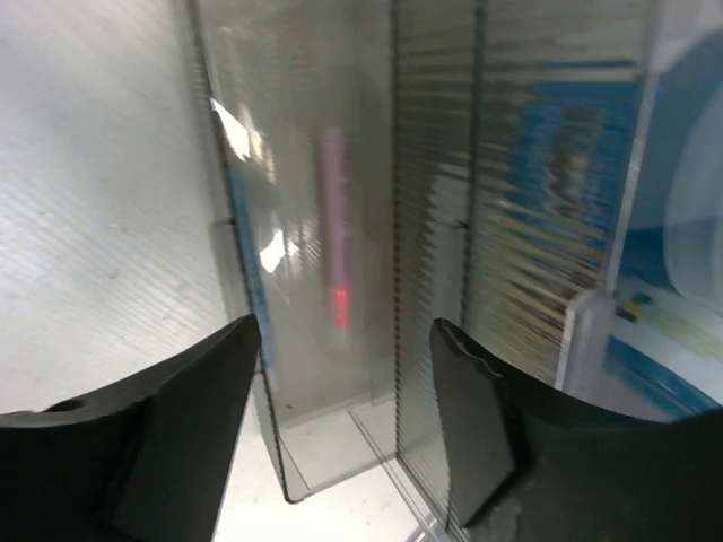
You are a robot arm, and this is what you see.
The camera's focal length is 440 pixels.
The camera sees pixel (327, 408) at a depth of 28.7 cm.
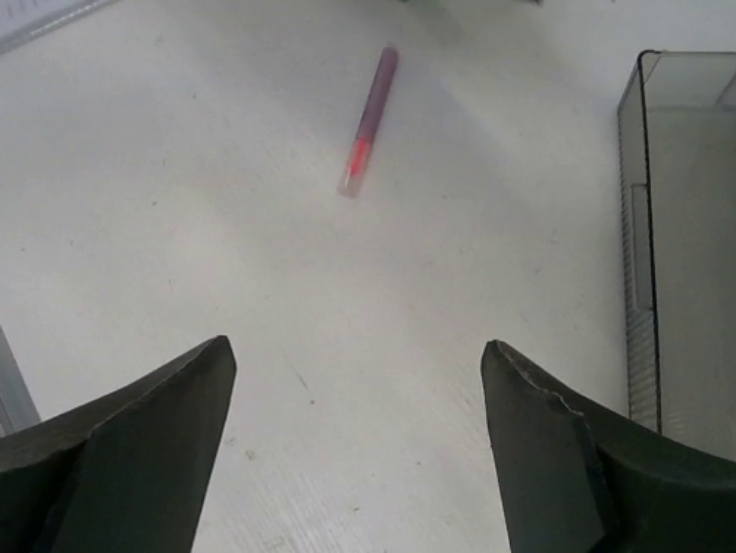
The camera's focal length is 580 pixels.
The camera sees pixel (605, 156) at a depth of 37.1 cm.
